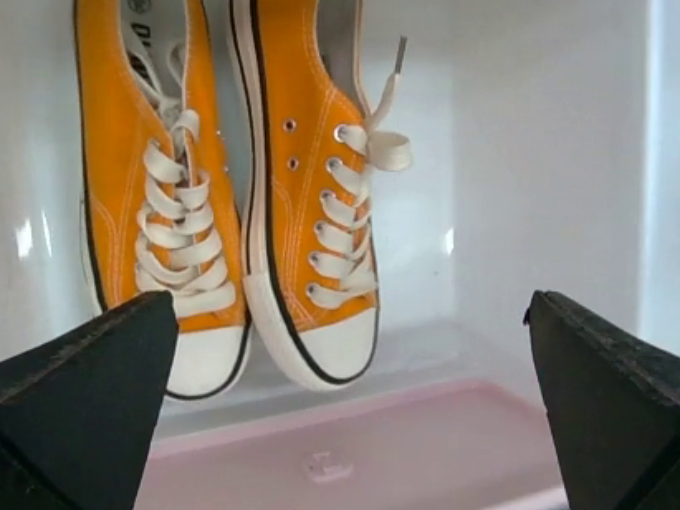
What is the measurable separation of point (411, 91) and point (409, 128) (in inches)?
0.93

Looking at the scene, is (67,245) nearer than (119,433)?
No

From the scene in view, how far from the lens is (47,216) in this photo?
351mm

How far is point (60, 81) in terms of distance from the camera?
340 millimetres

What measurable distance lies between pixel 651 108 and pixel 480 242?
0.499 feet

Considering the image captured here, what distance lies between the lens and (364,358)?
0.372 metres

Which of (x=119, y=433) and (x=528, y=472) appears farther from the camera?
(x=528, y=472)

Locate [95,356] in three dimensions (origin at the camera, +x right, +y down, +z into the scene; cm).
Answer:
(-4.1, 1.7, 11.1)

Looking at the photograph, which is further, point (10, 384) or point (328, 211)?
point (328, 211)

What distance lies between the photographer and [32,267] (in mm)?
350

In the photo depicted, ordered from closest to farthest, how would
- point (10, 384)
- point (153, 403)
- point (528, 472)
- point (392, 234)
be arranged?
1. point (10, 384)
2. point (153, 403)
3. point (528, 472)
4. point (392, 234)

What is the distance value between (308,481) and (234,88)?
0.711 feet

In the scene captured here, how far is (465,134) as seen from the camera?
0.422 metres

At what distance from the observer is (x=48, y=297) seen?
36.2 centimetres

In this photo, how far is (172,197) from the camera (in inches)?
12.36

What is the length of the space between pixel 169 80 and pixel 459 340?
263 mm

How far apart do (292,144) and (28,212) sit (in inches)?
5.60

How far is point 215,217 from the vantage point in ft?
1.096

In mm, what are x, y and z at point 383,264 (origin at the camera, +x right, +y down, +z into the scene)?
(29, 6, 434)

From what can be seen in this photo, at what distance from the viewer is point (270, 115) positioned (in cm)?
33.5

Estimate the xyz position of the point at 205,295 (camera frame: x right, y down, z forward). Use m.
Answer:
(-0.068, 0.020, 0.338)

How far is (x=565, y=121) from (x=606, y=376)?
0.893 ft

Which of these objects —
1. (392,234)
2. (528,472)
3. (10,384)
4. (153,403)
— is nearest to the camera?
(10,384)
